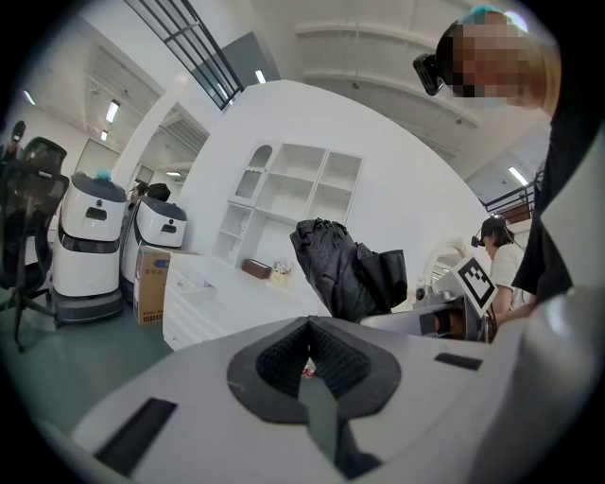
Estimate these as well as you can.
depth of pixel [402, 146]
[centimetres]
It's 117.8cm away.
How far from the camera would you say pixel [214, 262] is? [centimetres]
Looks like 101.6cm.
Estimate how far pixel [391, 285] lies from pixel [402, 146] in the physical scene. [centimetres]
Approximately 177.5cm.
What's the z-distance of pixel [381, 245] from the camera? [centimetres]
It's roughly 111.9cm from the lens.
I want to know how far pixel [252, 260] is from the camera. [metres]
Maybe 1.182m.
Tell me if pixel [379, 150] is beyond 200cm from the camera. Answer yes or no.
No.
